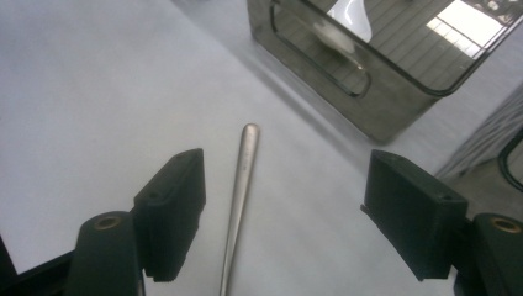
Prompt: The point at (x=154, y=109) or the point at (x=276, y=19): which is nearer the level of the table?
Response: The point at (x=154, y=109)

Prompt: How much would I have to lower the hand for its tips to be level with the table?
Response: Around 0.085 meters

